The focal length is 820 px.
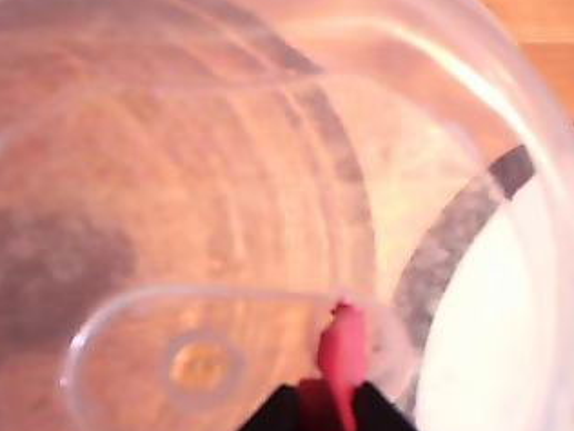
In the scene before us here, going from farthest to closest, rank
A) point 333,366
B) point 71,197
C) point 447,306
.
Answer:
point 447,306
point 71,197
point 333,366

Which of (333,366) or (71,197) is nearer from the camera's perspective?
(333,366)

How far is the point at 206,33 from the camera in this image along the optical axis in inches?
10.22

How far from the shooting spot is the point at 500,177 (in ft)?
0.908

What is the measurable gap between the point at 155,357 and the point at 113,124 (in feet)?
0.238

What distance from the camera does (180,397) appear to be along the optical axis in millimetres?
256

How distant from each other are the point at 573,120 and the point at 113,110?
161 millimetres

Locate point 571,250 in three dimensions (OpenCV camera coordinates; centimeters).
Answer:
(9.8, 1.2, 28.3)

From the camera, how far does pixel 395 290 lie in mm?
271

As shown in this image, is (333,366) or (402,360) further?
(402,360)

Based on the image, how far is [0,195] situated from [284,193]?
0.087 meters

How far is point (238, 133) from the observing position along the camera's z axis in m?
0.264

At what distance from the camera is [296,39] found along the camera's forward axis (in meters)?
0.268

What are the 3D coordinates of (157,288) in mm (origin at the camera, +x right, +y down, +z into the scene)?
(-40, 23, 255)

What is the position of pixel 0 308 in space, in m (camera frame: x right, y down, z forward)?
(-0.083, 0.027, 0.241)

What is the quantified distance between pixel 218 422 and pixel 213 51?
0.385ft

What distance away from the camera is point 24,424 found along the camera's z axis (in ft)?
0.787

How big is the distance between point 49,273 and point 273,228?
71mm

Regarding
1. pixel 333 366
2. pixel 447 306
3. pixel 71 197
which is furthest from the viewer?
pixel 447 306

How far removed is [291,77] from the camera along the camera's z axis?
268 mm

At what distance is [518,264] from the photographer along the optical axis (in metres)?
0.278

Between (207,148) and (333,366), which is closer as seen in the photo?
(333,366)

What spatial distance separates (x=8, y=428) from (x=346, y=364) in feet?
0.481
